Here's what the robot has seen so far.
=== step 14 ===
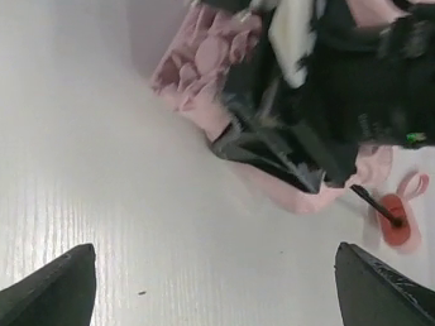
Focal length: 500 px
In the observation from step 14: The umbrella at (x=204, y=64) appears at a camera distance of 27.2 cm.
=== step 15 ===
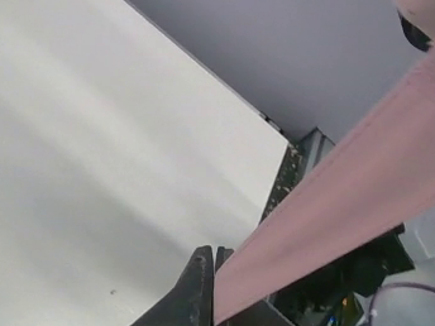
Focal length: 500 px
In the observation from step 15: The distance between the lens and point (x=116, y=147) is 52.8 cm.
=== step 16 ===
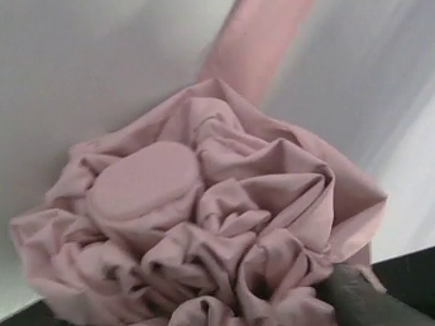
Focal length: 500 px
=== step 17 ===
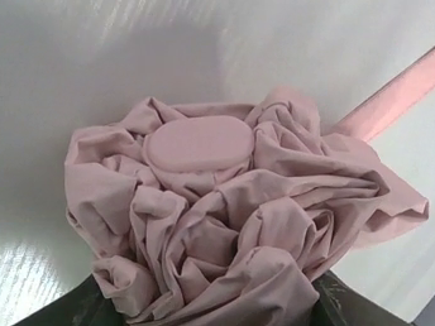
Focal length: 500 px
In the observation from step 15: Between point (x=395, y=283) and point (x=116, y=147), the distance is 43.1 cm.
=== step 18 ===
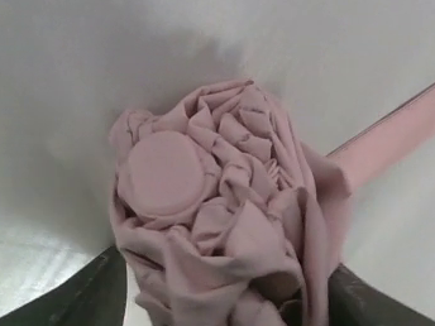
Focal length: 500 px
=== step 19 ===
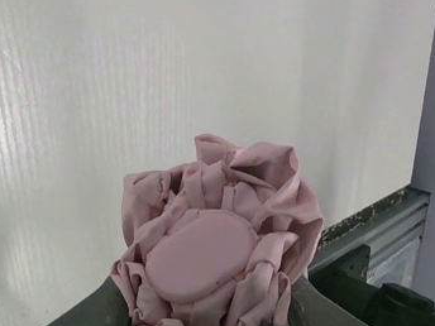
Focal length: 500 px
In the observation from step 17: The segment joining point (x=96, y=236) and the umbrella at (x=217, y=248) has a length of 2.6 cm.
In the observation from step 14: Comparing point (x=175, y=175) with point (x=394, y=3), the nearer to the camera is point (x=394, y=3).
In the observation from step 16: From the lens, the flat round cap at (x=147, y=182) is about 10.7 cm away.
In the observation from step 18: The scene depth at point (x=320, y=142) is 16.9 cm.
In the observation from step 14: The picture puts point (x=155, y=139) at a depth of 30.2 cm.
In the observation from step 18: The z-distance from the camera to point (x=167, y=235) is 10.3 cm.
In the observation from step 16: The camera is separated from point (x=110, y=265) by 9.8 cm.
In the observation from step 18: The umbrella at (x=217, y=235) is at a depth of 10.2 cm.
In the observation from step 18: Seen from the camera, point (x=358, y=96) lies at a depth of 16.4 cm.
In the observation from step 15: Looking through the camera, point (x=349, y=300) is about 59.8 cm away.
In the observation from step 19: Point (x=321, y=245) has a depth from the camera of 57.0 cm.
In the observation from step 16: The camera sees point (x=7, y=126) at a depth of 10.5 cm.
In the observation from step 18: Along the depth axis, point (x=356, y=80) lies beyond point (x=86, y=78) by 4.7 cm.
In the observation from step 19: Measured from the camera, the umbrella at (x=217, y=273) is 10.5 cm away.
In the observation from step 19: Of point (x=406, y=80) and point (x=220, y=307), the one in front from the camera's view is point (x=220, y=307).
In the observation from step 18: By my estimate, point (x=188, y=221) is 10.5 cm from the camera.
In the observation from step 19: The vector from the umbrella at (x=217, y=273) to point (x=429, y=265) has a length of 81.7 cm.
